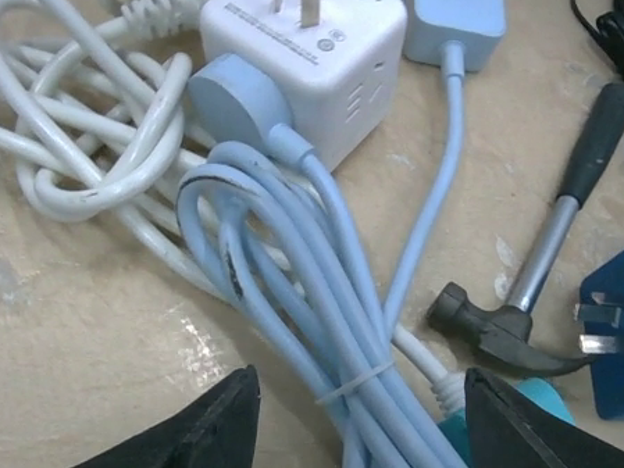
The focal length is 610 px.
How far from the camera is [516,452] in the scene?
3.62 inches

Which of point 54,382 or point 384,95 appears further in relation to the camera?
point 384,95

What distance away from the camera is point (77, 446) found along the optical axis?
0.198 metres

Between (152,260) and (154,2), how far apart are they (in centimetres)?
9.6

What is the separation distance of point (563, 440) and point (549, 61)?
10.30 inches

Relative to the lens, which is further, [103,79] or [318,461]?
[103,79]

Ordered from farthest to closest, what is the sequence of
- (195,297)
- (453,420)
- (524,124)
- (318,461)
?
(524,124) → (195,297) → (318,461) → (453,420)

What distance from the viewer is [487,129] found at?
0.913ft

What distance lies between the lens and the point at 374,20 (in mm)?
211

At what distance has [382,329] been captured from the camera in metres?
0.189

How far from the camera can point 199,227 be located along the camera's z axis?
19.7 cm

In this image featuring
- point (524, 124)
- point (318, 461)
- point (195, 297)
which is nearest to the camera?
point (318, 461)

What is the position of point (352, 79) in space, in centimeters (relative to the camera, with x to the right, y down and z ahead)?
(1.4, -5.2, 20.6)

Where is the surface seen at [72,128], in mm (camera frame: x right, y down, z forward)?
(-86, -38, 230)

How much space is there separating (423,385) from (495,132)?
0.418 ft

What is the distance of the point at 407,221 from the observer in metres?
0.251

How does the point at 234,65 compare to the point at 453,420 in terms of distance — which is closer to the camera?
the point at 453,420

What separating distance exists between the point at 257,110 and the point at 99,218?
0.078 metres

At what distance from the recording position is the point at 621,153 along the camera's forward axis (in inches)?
11.16

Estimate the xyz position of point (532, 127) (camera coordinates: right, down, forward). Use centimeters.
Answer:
(10.6, -5.1, 28.3)

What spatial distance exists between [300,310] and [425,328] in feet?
0.211

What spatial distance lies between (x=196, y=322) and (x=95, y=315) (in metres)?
0.035

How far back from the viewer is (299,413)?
21.0cm
